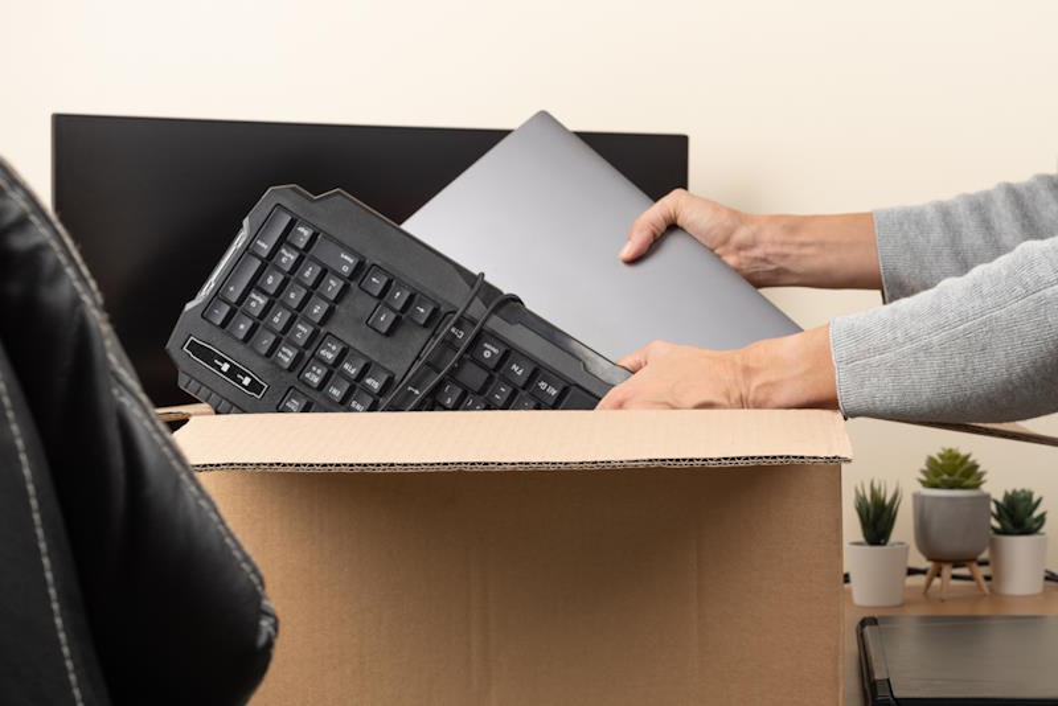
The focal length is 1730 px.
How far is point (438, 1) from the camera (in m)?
2.057
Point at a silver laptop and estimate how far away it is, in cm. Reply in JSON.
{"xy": [578, 242], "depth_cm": 151.3}
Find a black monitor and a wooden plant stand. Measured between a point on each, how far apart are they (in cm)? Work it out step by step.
Black monitor: at (226, 168), depth ≈ 174.2 cm
Wooden plant stand: at (947, 575), depth ≈ 190.1 cm
Offset in the image plane ≈ 87.9 cm
Depth offset = 190.1 - 174.2 = 15.9 cm
Total distance = √(offset in the image plane² + depth offset²) = √(87.9² + 15.9²) = 89.3 cm
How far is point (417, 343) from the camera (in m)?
1.354
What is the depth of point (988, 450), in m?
2.038
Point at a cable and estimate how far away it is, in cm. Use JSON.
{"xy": [441, 337], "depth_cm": 134.3}
